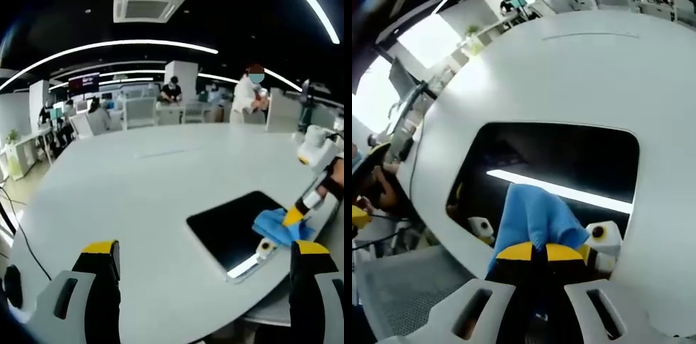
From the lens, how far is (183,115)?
309.6cm

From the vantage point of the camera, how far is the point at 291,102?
1032 millimetres

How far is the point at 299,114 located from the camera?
1.14 m

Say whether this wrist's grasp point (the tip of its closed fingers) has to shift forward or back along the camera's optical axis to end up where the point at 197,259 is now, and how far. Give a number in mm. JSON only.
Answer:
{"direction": "forward", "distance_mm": 97}

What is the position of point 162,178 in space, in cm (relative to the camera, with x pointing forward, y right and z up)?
(46.1, -2.9, -1.8)

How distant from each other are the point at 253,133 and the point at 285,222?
998 mm

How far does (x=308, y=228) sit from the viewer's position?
185 mm

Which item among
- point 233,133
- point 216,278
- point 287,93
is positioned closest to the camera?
point 216,278

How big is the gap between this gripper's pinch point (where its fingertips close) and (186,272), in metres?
0.13

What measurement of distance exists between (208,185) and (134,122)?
1868 mm

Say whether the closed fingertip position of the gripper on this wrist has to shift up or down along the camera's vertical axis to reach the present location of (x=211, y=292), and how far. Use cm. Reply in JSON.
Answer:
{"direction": "down", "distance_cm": 12.0}

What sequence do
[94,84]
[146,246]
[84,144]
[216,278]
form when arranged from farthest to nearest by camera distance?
[94,84] > [84,144] > [146,246] > [216,278]

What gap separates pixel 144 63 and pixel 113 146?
4.82 metres

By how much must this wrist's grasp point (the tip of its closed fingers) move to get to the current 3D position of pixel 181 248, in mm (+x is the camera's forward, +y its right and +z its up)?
(119, -8, -79)

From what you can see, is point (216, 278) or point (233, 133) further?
point (233, 133)

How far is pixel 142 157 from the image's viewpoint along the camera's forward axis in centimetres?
61.9

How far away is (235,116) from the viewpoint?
164.9 centimetres

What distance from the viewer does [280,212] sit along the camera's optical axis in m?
0.26

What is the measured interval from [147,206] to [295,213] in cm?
31.7

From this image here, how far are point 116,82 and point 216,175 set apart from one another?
205.08 inches

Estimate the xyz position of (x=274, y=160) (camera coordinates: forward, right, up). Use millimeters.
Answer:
(566, 453, 53)

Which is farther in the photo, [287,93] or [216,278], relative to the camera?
[287,93]

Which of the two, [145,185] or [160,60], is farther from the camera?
[160,60]

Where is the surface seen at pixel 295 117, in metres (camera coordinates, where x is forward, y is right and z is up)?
(1.139, 1.270, 0.606)

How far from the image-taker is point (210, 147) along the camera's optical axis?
2.338ft

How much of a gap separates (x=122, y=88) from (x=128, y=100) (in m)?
2.99

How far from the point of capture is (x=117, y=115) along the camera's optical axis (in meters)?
2.51
